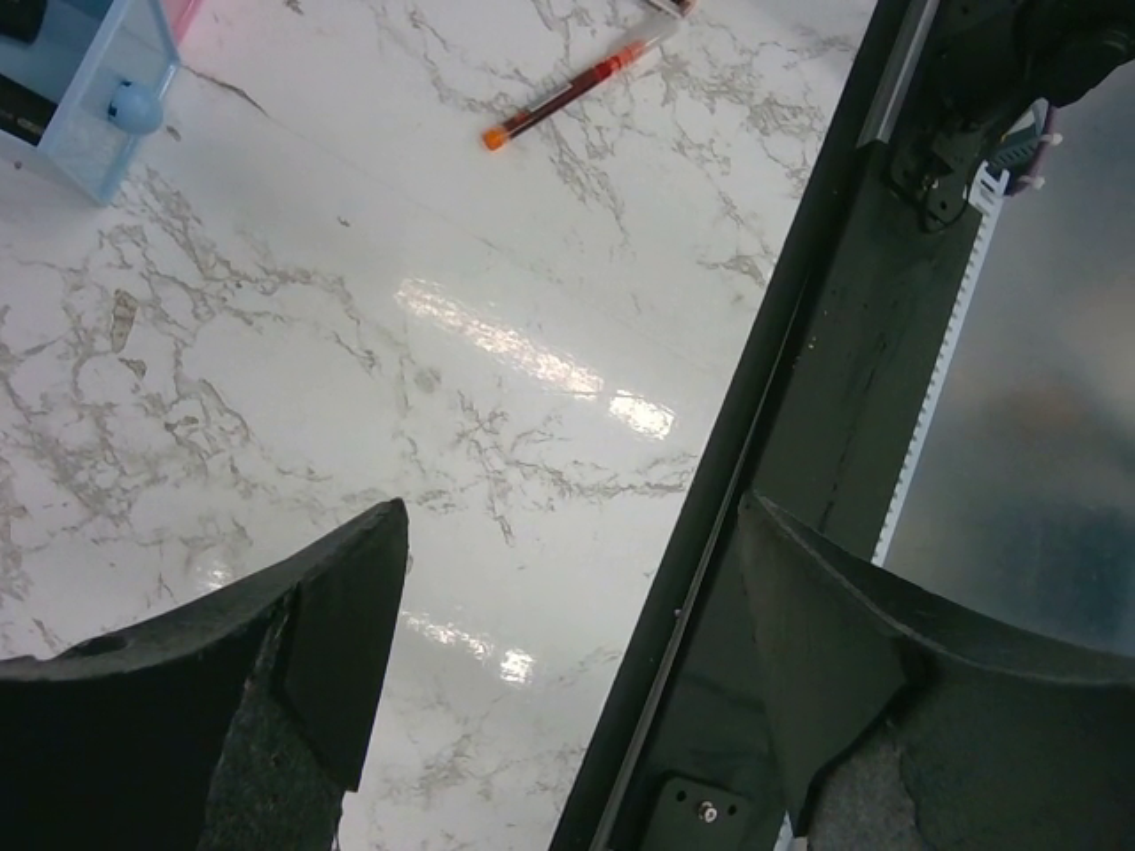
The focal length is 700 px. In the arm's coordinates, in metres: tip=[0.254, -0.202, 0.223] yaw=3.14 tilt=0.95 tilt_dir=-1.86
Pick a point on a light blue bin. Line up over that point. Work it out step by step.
Light blue bin: pixel (100, 61)
Where the gripper would land: (418, 472)
Offset right in the image ≈ -0.117 m
Offset up in the image ≈ 0.144 m
Image right, in the arm's axes = (cos(yaw), sin(yaw)) = (cos(3.14), sin(3.14)) = (-1.000, 0.002)
Image up, in the arm's axes = (-sin(yaw), cos(yaw)) = (-0.002, -1.000)
Move = offset right × image right + offset up × image up = -0.117 × (-1.000, 0.002) + 0.144 × (-0.002, -1.000) = (0.117, -0.144) m
Target = tip + move = (0.254, -0.202) + (0.117, -0.144) = (0.371, -0.346) m
Distance to move = √(0.117² + (-0.144)²) = 0.186 m
Already lined up (within 0.02 m)? 0.186 ≥ 0.02, so no
